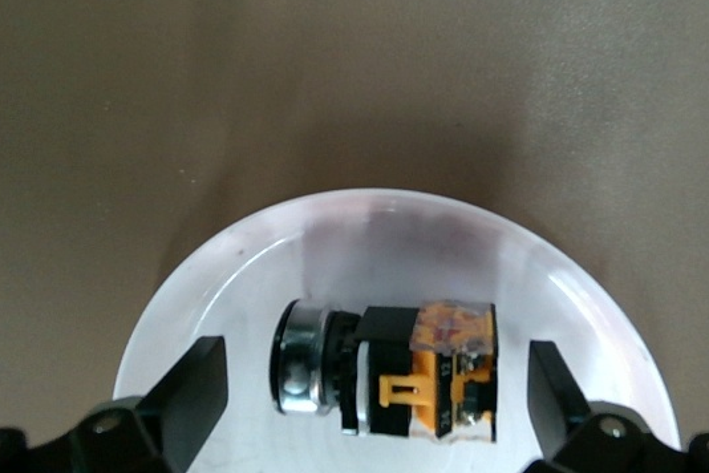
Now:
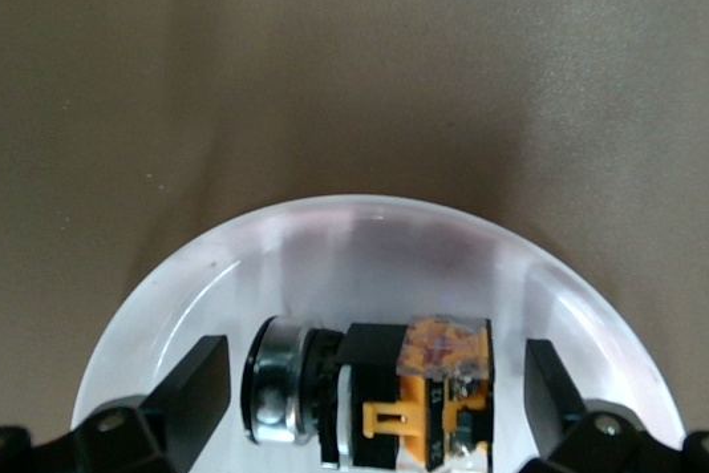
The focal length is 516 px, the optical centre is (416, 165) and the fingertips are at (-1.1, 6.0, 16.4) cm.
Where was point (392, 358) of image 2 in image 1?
[406, 335]
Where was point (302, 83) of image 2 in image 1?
[320, 85]
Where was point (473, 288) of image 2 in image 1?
[479, 275]
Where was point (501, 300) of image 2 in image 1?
[504, 287]
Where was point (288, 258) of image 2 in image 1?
[309, 247]
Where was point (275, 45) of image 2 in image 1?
[294, 48]
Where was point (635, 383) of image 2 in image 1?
[626, 360]
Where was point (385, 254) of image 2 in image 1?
[398, 243]
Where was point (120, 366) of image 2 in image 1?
[156, 348]
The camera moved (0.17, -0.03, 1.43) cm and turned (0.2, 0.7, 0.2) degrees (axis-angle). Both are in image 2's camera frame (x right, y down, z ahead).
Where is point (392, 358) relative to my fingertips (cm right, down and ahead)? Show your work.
In image 1: (406, 335)
Lens distortion: small
Without the rotation = (406, 335) rotated by (-0.2, -0.7, -0.2) degrees = (400, 337)
Disparity in y = 337 − 358 = -21 px
Pixels from centre = 337 − 165 = 172 px
Depth = (focal length × move down − pixels from centre × move ahead) ÷ disparity = (516 × (-0.03) − 172 × 1.43) ÷ (-21) = (-15.48 − 245.96) ÷ (-21) = -261.44 ÷ (-21) = 12.4 cm
Right of the camera = (x − centre x) × depth ÷ focal length = (392 − 416) × 12.4 ÷ 516 = -0.6 cm
Down from the camera = (y − centre y) × depth ÷ focal length = (358 − 165) × 12.4 ÷ 516 = 4.6 cm
Offset = (right, down, depth) − fingertips = (-0.6, 4.6, 12.4) − (-1.1, 6.0, 16.4) = (0.5, -1.4, -4.0) cm
Between the fingers? maybe
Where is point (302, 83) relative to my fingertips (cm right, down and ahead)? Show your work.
In image 1: (320, 85)
Lens distortion: small, but there's too little parallax to triangulate reliably
Depth ≈ 15.9 cm
Right of the camera = (x − centre x) × depth ÷ focal length = (302 − 416) × 15.9 ÷ 516 = -3.5 cm
Down from the camera = (y − centre y) × depth ÷ focal length = (83 − 165) × 15.9 ÷ 516 = -2.5 cm
Offset = (right, down, depth) − fingertips = (-3.5, -2.5, 15.9) − (-1.1, 6.0, 16.4) = (-2.4, -8.5, -0.5) cm
Between the fingers? no
